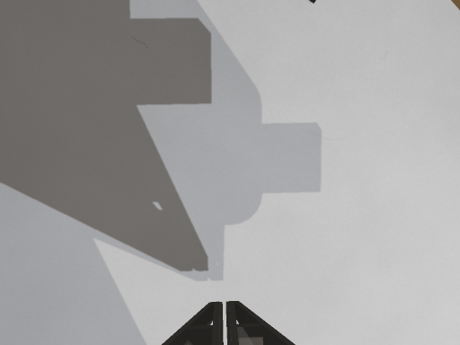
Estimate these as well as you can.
- The gripper tips — how far from pixel (313, 180)? Answer in cm.
- 5.0 centimetres
- The gripper tips — how far from pixel (7, 248)? Answer in cm.
- 7.5 centimetres
- The gripper tips — how far from pixel (434, 114)? Answer in cm.
- 9.2 centimetres
